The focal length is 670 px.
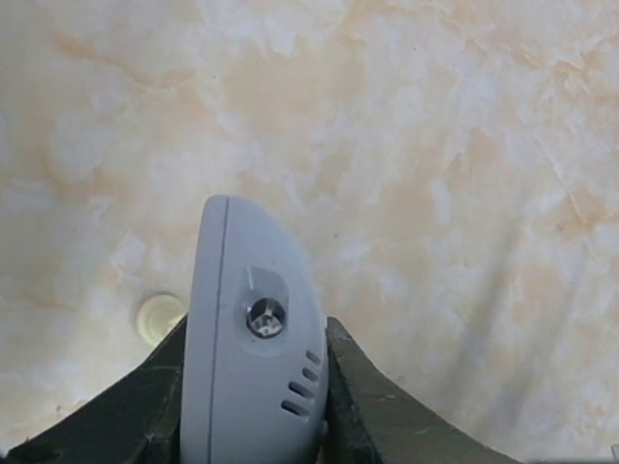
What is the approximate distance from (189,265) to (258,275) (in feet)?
0.715

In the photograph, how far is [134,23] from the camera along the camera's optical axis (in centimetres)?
29.5

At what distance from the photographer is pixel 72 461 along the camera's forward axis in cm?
6.9

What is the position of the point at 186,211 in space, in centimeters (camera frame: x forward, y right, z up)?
(30.8, -5.8, 1.0)

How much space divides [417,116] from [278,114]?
85 millimetres

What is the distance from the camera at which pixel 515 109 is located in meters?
0.409

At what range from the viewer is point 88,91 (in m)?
0.286

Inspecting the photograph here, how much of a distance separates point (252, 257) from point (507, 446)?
0.361m

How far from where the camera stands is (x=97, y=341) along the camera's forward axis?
289 millimetres

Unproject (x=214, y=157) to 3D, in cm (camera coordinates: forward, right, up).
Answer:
(31.5, -4.6, 3.5)

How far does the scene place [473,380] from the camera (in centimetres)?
39.7

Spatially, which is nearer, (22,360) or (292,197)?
(22,360)

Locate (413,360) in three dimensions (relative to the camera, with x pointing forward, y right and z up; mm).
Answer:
(375, 58, -72)

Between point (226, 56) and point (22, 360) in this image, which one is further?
point (226, 56)

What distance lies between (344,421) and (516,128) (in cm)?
35.2

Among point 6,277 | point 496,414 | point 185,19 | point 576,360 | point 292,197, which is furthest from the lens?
point 576,360

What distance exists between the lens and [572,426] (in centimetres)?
43.8

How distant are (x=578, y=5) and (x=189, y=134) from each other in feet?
0.902

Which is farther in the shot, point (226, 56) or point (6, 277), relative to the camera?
point (226, 56)

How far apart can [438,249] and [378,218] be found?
44 mm

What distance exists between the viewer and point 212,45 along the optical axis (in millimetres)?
314

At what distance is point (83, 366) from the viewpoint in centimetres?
28.6

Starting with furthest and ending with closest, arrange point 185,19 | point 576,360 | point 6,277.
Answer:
point 576,360
point 185,19
point 6,277
